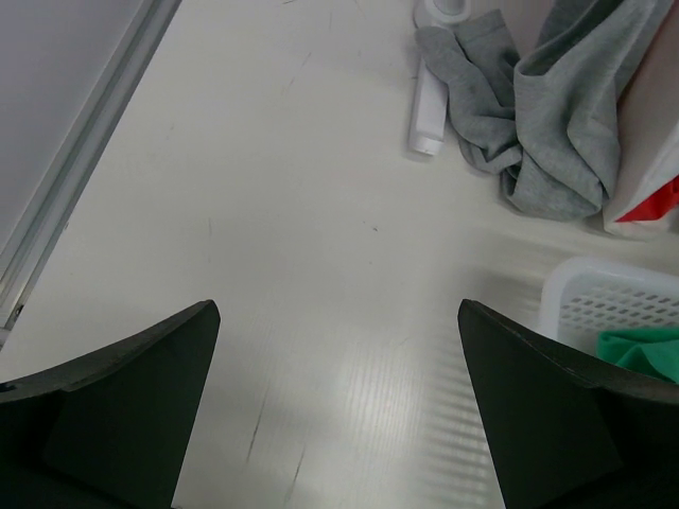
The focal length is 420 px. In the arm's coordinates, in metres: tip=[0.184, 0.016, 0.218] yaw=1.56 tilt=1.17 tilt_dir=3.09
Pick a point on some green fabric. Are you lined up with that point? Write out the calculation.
Green fabric: at (642, 350)
Going straight down, the gripper lands at: (312, 351)
Gap right in the picture ~ 0.257 m
Gap up in the picture ~ -0.001 m
Picture right, in the arm's axes = (cos(yaw), sin(yaw)) = (cos(1.56), sin(1.56)) = (0.011, 1.000)
Picture up, in the arm's axes = (-sin(yaw), cos(yaw)) = (-1.000, 0.011)
Move = gap right * picture right + gap up * picture up = 0.257 * (0.011, 1.000) + (-0.001) * (-1.000, 0.011) = (0.004, 0.257) m
Target = tip + move = (0.184, 0.016) + (0.004, 0.257) = (0.188, 0.273) m
Length of the move = sqrt(0.004**2 + 0.257**2) = 0.257 m
Lined up (within 0.02 m)? 0.257 >= 0.02, so no
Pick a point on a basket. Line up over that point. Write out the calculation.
Basket: at (592, 296)
Going straight down, the gripper lands at: (312, 351)
Gap right in the picture ~ 0.214 m
Gap up in the picture ~ 0.038 m
Picture right, in the arm's axes = (cos(yaw), sin(yaw)) = (cos(1.56), sin(1.56)) = (0.011, 1.000)
Picture up, in the arm's axes = (-sin(yaw), cos(yaw)) = (-1.000, 0.011)
Move = gap right * picture right + gap up * picture up = 0.214 * (0.011, 1.000) + 0.038 * (-1.000, 0.011) = (-0.036, 0.214) m
Target = tip + move = (0.184, 0.016) + (-0.036, 0.214) = (0.148, 0.230) m
Length of the move = sqrt((-0.036)**2 + 0.214**2) = 0.217 m
Lined up already (within 0.02 m)? 0.217 >= 0.02, so no
